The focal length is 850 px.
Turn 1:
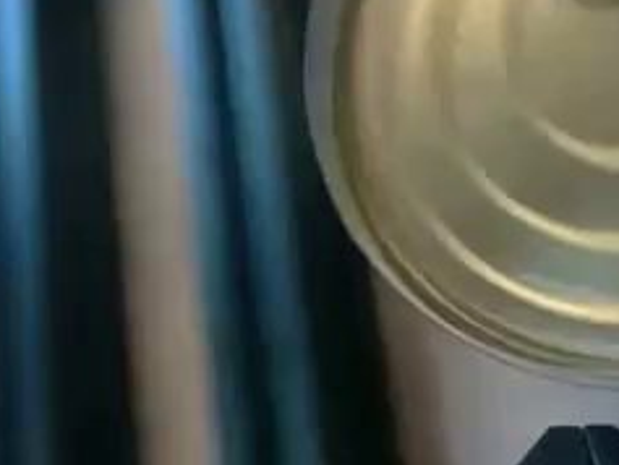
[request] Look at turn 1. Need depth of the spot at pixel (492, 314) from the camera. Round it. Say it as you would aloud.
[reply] Ten centimetres.
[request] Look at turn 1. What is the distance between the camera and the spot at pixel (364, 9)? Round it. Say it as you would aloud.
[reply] Twelve centimetres.
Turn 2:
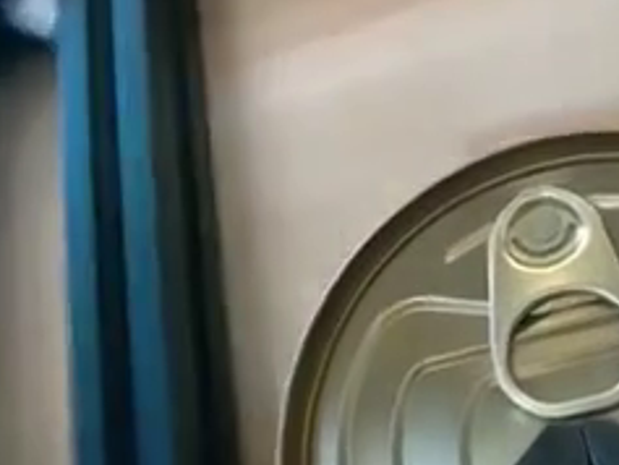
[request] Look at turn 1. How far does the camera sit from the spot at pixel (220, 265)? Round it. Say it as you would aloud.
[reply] Fourteen centimetres.
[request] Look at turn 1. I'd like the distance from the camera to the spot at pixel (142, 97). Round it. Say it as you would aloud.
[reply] Seventeen centimetres.
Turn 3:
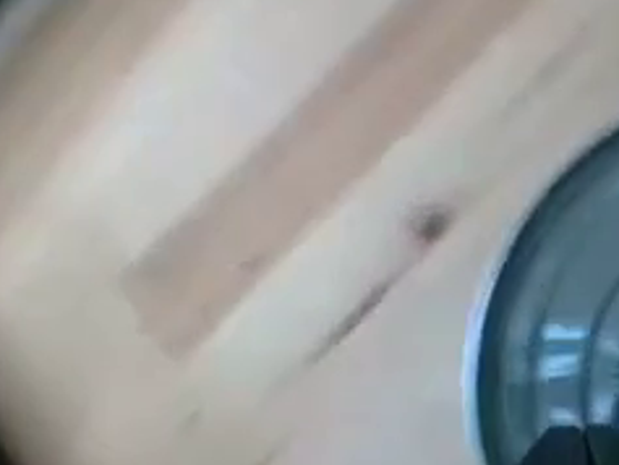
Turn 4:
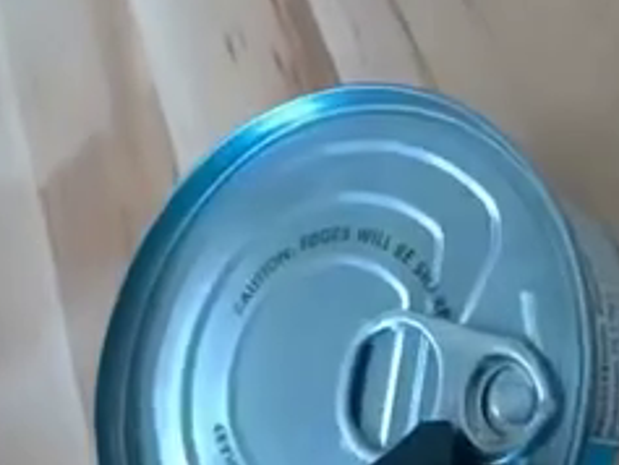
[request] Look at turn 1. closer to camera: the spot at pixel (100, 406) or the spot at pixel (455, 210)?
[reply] The spot at pixel (455, 210).
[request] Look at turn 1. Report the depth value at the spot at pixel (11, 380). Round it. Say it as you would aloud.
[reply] Sixteen centimetres.
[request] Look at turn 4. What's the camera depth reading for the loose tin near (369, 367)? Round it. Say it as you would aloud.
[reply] Eleven centimetres.
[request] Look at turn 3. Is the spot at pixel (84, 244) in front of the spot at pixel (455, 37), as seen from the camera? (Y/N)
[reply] N.
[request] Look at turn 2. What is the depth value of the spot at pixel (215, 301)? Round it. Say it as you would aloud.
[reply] Fifteen centimetres.
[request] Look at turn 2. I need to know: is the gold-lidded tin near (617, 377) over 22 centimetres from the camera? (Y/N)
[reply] N.
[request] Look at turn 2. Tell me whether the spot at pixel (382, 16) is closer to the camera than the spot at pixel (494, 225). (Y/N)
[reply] N.
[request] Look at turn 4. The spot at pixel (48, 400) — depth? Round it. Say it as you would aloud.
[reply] Nineteen centimetres.
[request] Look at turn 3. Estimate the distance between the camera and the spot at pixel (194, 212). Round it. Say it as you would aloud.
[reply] Nineteen centimetres.
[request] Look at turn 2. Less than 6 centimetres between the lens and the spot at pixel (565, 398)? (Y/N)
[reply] N.
